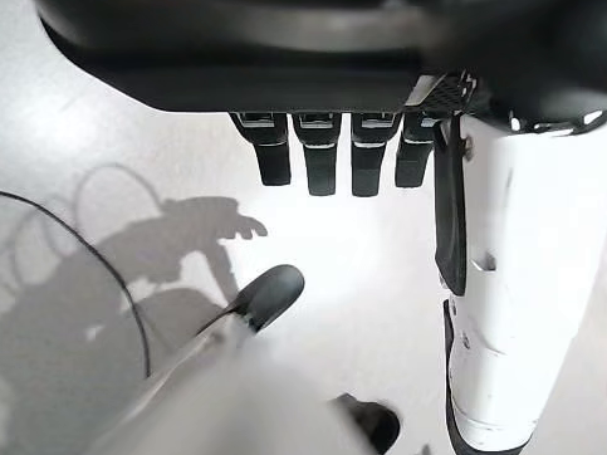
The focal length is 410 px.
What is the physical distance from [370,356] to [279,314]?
0.145 meters

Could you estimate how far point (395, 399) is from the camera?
0.587 m

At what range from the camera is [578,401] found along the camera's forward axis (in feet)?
1.960

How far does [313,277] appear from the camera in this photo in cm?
58.0

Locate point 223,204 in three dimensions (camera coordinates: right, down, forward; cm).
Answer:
(-10.9, -3.2, 57.5)

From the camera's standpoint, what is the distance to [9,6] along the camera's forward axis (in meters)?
0.571

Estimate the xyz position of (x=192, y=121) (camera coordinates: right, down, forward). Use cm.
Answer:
(-14.9, -14.5, 57.6)

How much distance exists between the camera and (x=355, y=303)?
0.584 metres

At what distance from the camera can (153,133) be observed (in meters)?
0.573

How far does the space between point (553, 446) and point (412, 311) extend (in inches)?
12.23

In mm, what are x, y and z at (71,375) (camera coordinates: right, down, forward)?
(-291, 186, 554)

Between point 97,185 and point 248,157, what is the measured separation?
195mm

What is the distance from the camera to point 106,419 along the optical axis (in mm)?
557

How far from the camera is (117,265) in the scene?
0.562 m

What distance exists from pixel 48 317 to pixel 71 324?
1.10 inches

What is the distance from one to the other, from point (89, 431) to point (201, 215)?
306 mm

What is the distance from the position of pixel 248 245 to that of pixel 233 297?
0.239 ft

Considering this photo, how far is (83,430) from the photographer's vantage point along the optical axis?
0.555 metres
